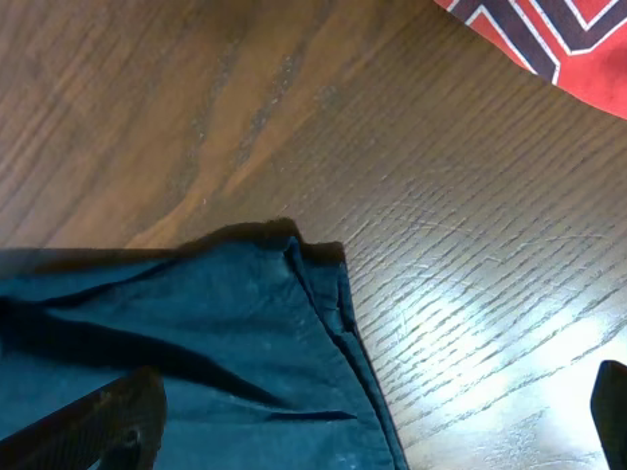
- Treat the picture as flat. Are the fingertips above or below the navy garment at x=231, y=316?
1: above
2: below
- 2
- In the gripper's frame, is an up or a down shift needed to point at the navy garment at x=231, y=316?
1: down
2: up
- 1
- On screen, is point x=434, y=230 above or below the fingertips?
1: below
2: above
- 2
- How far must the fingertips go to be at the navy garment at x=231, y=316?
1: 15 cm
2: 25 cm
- 1
